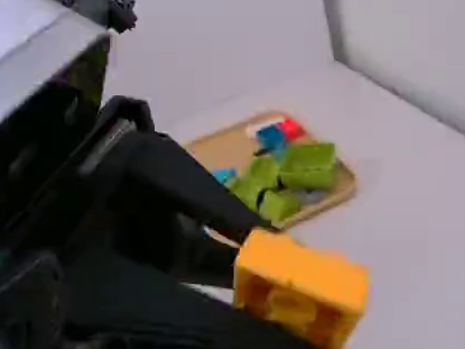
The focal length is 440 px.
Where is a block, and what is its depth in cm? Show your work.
Pixel: (307, 290)
Opposite edges: (238, 255), (360, 317)
Size in pixels = sqrt((360 - 238)^2 + (317 - 255)^2) = 137 px
Physical size: about 3.2 cm
Depth = focal length * physical size / size in pixels = 440 * 3.2 / 137 = 10.3 cm
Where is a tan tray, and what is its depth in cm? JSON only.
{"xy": [225, 148], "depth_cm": 70.4}
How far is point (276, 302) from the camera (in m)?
0.112
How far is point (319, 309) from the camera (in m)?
0.108
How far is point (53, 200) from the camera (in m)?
0.135
